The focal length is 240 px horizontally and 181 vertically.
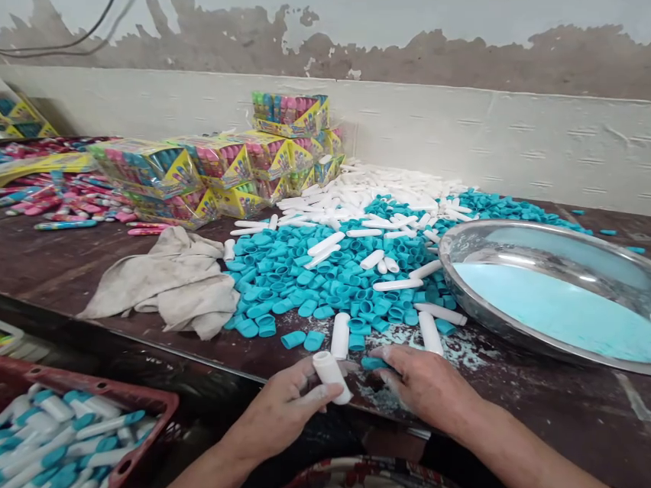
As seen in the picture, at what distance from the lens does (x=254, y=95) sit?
627mm

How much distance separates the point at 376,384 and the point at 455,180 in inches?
35.67

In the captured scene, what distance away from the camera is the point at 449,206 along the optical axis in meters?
0.681

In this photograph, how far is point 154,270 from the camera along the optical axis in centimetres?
41.3

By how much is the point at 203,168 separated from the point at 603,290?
2.800 ft

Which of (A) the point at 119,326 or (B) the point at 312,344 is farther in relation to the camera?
(A) the point at 119,326

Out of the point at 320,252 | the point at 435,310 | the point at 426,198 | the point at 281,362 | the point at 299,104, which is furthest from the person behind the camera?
the point at 426,198

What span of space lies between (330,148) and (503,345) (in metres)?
0.833

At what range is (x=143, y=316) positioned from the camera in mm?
403

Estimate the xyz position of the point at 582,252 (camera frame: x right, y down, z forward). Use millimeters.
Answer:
(496, 23, 410)

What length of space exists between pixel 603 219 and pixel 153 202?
132.7cm

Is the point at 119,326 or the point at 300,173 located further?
the point at 300,173

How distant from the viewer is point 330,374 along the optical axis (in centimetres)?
25.2

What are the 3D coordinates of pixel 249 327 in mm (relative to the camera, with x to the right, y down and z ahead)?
(-109, 162, 362)

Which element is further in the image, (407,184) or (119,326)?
(407,184)

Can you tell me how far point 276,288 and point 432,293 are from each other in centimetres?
27.6

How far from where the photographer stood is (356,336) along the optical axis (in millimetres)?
348

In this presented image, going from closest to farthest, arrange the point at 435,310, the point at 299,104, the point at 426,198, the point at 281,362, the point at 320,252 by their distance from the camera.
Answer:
the point at 281,362 → the point at 435,310 → the point at 320,252 → the point at 299,104 → the point at 426,198

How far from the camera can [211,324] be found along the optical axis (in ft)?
1.165

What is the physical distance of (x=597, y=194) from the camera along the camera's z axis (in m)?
0.735

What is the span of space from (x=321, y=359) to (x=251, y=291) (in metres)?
0.204

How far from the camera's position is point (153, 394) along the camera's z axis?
48.4 cm

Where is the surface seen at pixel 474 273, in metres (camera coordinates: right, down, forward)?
(0.292, 0.078, 0.442)
